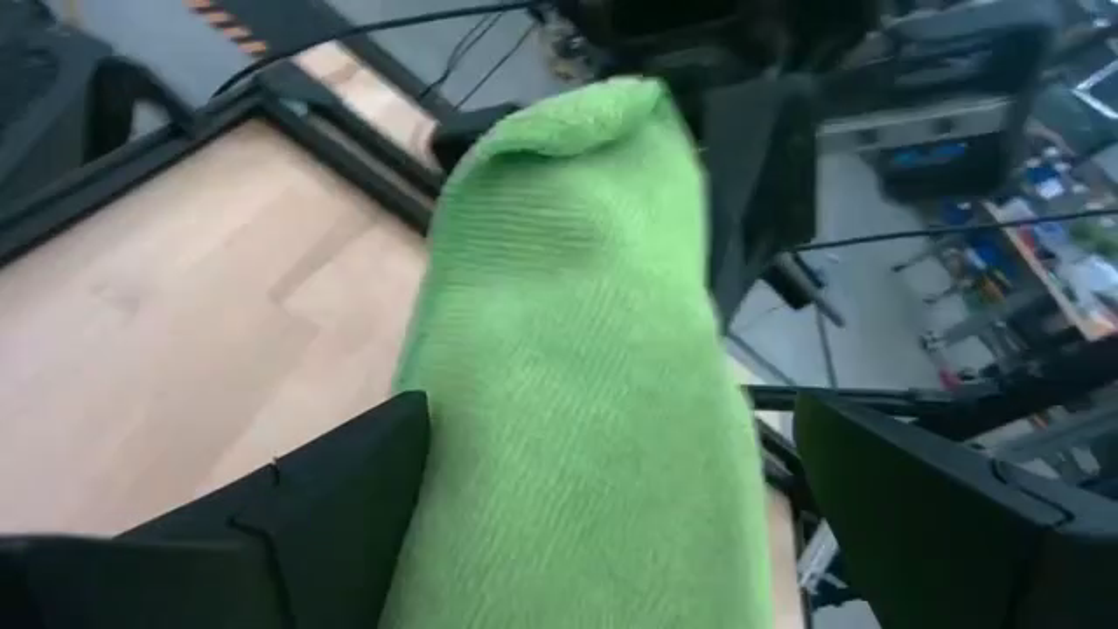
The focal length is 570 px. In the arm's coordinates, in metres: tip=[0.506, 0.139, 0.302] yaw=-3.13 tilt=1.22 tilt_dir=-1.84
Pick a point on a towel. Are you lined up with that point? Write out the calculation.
Towel: pixel (577, 350)
Where the gripper would land, going straight down: (615, 418)
Gap right in the picture ≈ -0.014 m
Gap up in the picture ≈ 0.006 m
Picture right, in the arm's axes = (cos(yaw), sin(yaw)) = (cos(-3.13), sin(-3.13)) = (-1.000, -0.012)
Picture up, in the arm's axes = (-sin(yaw), cos(yaw)) = (0.012, -1.000)
Move = gap right × picture right + gap up × picture up = -0.014 × (-1.000, -0.012) + 0.006 × (0.012, -1.000) = (0.014, -0.006) m
Goal = tip + move = (0.506, 0.139) + (0.014, -0.006) = (0.520, 0.133) m
Length of the move = √(0.014² + (-0.006)²) = 0.015 m
Lined up (within 0.02 m)? 0.015 < 0.02, so yes
